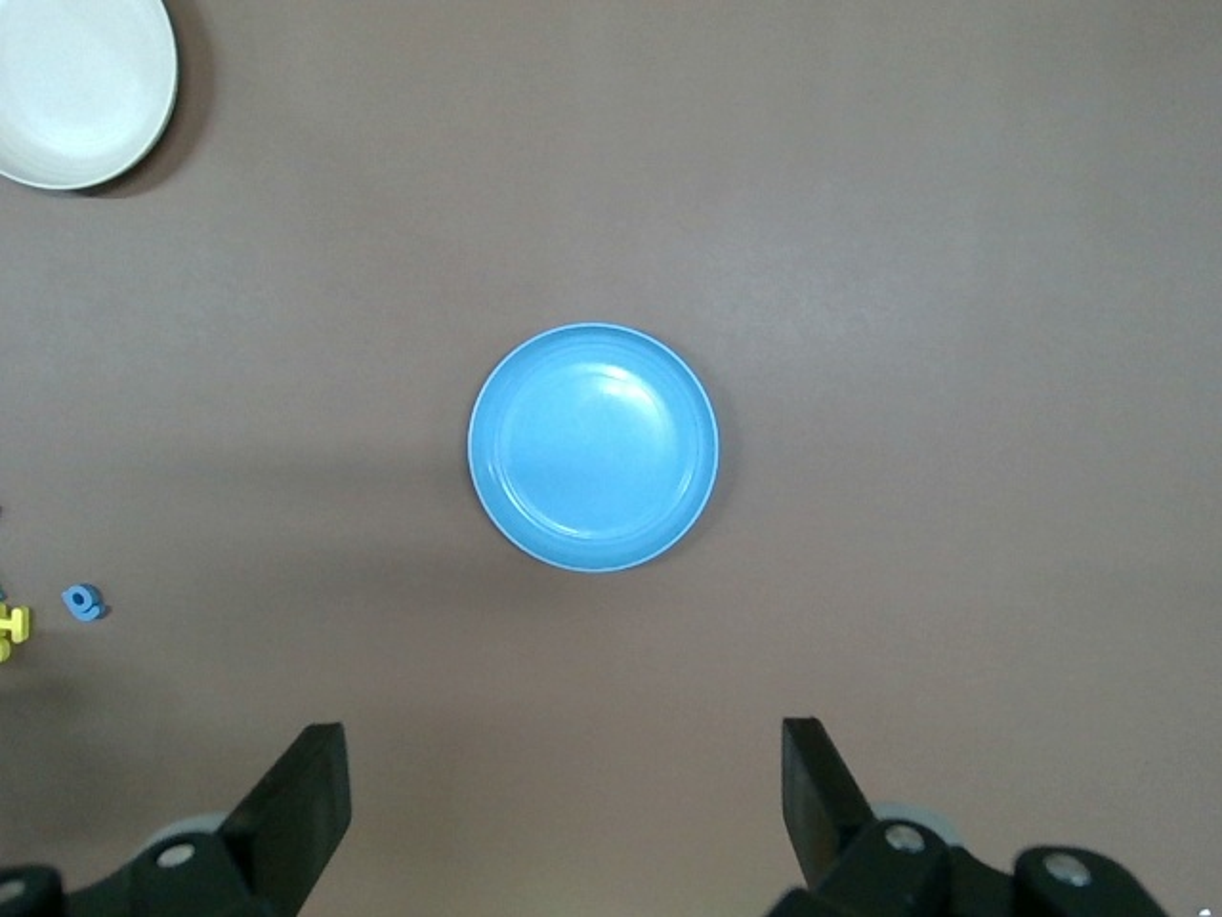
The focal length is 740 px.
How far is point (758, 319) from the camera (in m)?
0.59
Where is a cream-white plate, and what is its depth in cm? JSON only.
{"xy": [86, 65], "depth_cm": 58.3}
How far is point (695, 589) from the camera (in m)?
0.61
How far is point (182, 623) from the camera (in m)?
0.64
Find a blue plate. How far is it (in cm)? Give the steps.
Location: (592, 438)
Endpoints: (592, 323), (592, 572)
Span in the image = 572 - 323 = 249 px
True span ≈ 19.7 cm
Depth = focal length · true span / span in the image = 740 · 19.7 / 249 = 58.5 cm
